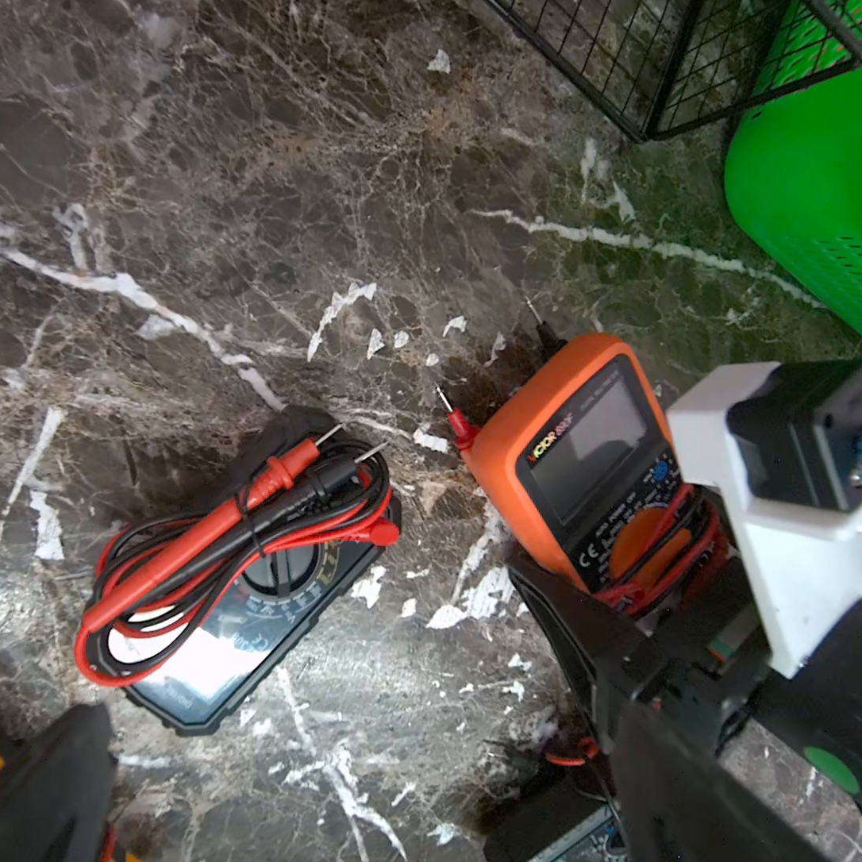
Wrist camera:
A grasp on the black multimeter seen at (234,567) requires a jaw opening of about 2.6 inches.
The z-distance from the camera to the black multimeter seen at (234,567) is 7.0 inches.
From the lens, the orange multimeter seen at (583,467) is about 8.8 inches away.
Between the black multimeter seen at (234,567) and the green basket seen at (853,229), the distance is 11.3 inches.
